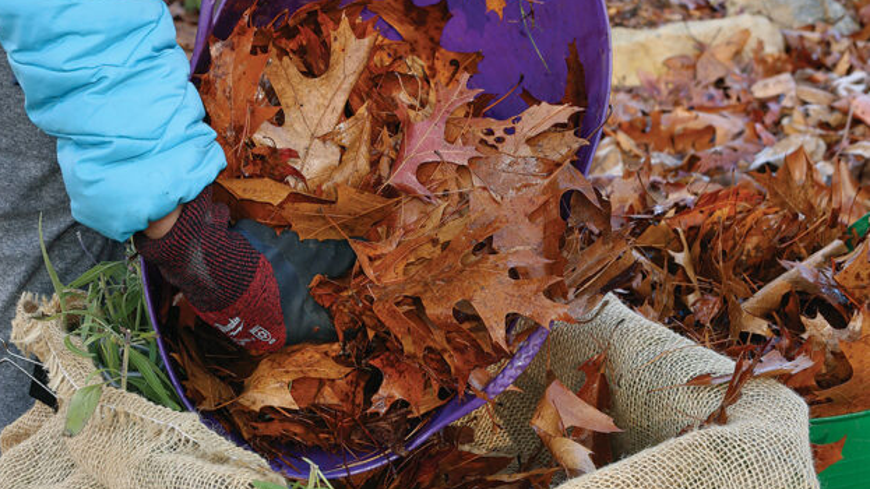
[request] Which lies at the greater depth: the stone at pixel (684, 42) or the maroon knit glove at pixel (247, 274)? Answer in a sentence.
[reply] From the camera's viewpoint, the farther of the stone at pixel (684, 42) and the maroon knit glove at pixel (247, 274) is the stone.
[request] Estimate the distance between the camera and the gray pants at pixel (27, 151). Answer in a sentence.
[reply] The depth of the gray pants at pixel (27, 151) is 1.20 m.
